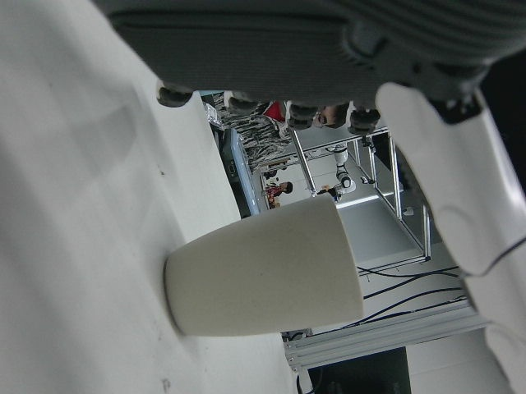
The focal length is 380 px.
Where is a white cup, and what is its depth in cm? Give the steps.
Location: (274, 271)
Edge pixels: (168, 302), (352, 253)
Apparent size = sqrt((352 - 168)^2 + (302 - 253)^2) = 190 px
Real size: about 10.8 cm
Distance = focal length * real size / apparent size = 380 * 10.8 / 190 = 21.6 cm
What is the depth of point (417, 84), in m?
0.072
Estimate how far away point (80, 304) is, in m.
0.135
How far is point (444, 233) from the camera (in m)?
0.080
